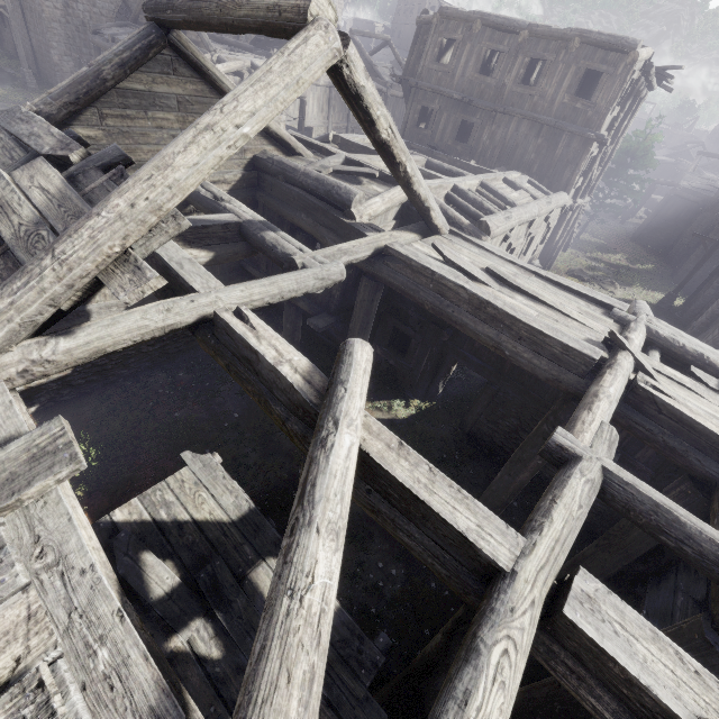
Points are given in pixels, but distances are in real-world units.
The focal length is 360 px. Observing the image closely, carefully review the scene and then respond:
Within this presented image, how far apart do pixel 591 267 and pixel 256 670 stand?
3186cm

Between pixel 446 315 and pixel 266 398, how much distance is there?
402 centimetres

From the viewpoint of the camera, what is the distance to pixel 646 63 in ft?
48.6

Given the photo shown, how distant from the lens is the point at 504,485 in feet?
25.2

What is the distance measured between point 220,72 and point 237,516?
8.84 meters

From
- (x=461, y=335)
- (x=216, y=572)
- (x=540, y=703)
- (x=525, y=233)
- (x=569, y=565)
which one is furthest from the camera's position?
(x=525, y=233)

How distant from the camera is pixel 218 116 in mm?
3701

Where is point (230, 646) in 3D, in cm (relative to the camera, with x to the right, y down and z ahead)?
(-162, 361, 452)

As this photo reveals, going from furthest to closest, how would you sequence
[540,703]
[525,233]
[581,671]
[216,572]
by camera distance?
[525,233] → [540,703] → [216,572] → [581,671]

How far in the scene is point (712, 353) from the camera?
659 cm

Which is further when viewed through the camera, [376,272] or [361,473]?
[376,272]

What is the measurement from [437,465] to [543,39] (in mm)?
17815

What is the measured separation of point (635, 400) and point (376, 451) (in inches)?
175

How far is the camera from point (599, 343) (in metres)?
6.16

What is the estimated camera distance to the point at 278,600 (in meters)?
2.12

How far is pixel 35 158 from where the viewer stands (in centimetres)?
461

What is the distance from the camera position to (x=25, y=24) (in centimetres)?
2711

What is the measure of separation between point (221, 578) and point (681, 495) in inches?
269

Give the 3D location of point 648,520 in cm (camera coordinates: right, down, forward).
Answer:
(296, 165, 368)

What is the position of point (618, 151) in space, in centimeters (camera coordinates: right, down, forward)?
(2006, -1614, 2784)

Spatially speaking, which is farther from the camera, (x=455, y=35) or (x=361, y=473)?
(x=455, y=35)

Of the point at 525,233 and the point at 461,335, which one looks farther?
the point at 525,233

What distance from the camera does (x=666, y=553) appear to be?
5.94 m
